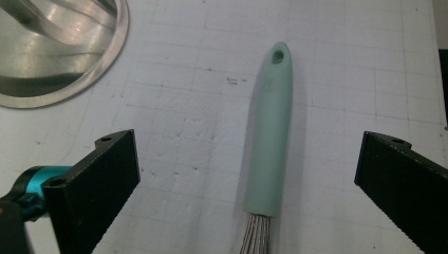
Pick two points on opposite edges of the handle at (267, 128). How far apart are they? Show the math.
Real span ≈ 2.3 cm
Opposite edges: (254, 127), (288, 130)
Span in the image = √((288 - 254)² + (130 - 127)²) = 34 px
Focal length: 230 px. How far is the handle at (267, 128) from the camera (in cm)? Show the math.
Distance = focal length · real span / span in the image = 230 · 2.3 / 34 = 15.6 cm
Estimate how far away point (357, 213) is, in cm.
15.6
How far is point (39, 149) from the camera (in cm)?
17.4
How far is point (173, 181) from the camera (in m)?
0.165
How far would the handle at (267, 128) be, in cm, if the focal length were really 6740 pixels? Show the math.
Distance = focal length · real span / span in the image = 6740 · 2.3 / 34 = 455.9 cm
